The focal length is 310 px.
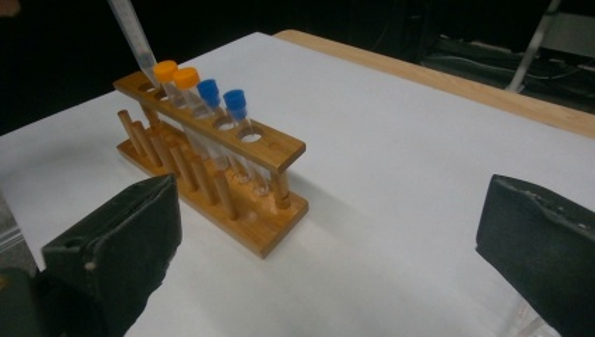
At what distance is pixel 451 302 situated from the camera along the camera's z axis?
230 millimetres

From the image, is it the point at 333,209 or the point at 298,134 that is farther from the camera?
the point at 298,134

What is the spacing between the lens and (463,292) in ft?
0.770

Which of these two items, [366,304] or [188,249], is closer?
[366,304]

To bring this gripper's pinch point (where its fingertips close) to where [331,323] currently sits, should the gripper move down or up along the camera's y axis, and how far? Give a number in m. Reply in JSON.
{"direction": "down", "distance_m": 0.108}

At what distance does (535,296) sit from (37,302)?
0.323ft

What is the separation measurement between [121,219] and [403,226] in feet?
0.853

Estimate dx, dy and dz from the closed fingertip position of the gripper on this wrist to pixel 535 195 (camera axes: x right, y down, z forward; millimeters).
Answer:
(45, 0, -44)

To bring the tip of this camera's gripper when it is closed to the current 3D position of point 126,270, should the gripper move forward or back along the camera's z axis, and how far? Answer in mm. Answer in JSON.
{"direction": "back", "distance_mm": 49}

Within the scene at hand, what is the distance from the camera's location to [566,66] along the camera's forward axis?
5.455 feet

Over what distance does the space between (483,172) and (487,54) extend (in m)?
1.952

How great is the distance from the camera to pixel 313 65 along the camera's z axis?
53.3cm

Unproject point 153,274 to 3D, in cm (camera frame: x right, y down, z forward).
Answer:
(-3.4, 2.5, 7.3)

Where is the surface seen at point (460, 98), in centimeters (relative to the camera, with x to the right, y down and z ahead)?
(23.4, -9.9, 43.5)

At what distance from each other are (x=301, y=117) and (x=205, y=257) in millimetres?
228

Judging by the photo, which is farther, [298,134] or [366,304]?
[298,134]

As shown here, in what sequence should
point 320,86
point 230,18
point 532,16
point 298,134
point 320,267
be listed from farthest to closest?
point 532,16
point 230,18
point 320,86
point 298,134
point 320,267

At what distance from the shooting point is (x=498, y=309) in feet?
0.736

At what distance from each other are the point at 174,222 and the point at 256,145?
16.5 cm

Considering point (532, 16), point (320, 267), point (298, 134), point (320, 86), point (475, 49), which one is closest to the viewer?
point (320, 267)

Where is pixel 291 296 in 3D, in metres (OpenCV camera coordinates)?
(-0.005, 0.101, 0.239)

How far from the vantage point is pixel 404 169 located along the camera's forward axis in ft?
1.100

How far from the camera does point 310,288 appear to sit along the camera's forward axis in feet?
0.799

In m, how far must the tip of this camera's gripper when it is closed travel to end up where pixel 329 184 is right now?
0.214

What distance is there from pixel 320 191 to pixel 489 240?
0.781 ft

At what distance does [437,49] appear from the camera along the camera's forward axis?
1.943m

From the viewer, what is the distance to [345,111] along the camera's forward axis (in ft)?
1.386
